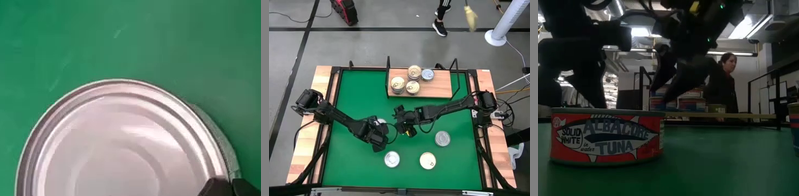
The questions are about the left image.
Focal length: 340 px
Any idea how far point 246,35 is from the silver-topped tin at 115,169?
=> 8.0 cm
What's the difference between how far point 246,35 is and how far point 182,169 is from the camera?
=> 3.0 cm
What's the z-distance of the silver-topped tin at 115,169 from the camera?
=> 12.5 cm
Tell me which of point 127,105 and point 228,0 is more distant from the lens.
=> point 228,0
